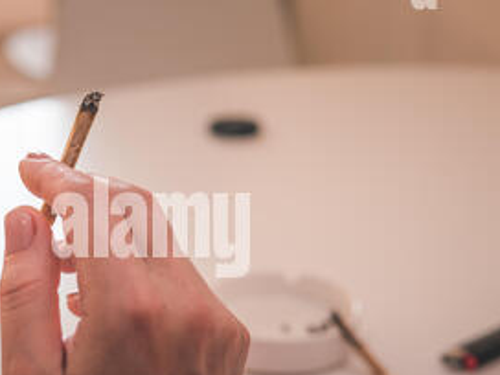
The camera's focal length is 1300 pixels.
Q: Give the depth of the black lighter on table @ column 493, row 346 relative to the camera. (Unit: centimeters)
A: 91.2 cm from the camera.
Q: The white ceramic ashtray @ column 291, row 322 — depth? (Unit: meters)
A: Somewhere near 0.918 m.
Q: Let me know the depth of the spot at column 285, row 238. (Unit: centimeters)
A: Depth: 105.5 cm.
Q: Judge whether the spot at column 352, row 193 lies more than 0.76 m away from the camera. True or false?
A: True
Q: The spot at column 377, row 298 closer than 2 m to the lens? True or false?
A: True
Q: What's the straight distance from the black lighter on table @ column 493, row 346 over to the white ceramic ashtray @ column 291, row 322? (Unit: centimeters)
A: Best guess: 14.2 cm.
